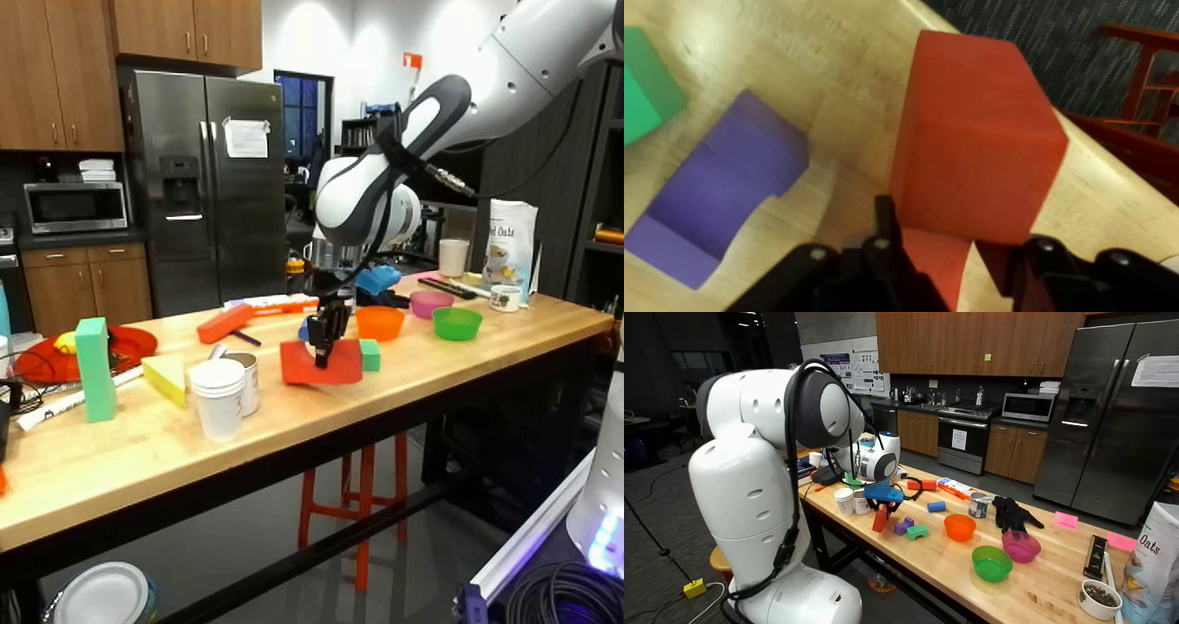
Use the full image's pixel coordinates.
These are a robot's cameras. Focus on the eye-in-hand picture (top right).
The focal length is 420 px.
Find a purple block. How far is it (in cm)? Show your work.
Position in the image: (719, 184)
Endpoints: (682, 163), (747, 219)
Apparent size = √((747 − 682)² + (219 − 163)²) = 86 px
Actual size ≈ 3.5 cm
Distance = focal length × actual size / apparent size = 420 × 3.5 / 86 = 17.1 cm
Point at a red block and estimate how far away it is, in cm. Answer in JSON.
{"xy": [978, 156], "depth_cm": 11.0}
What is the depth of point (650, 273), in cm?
21.7
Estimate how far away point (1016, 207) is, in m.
0.12
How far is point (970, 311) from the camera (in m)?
0.26
